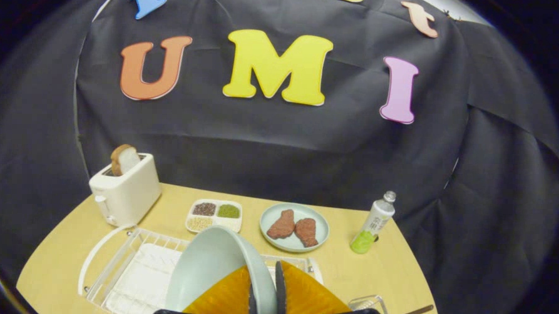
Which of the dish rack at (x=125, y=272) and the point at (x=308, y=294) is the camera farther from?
The dish rack at (x=125, y=272).
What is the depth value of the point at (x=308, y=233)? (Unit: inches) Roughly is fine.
20 in.
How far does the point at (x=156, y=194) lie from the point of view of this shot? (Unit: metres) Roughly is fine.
0.53 m.
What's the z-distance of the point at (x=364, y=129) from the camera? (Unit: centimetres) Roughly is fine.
68 cm.
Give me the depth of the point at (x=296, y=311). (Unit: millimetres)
67 mm.
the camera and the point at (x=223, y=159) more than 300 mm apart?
Yep.
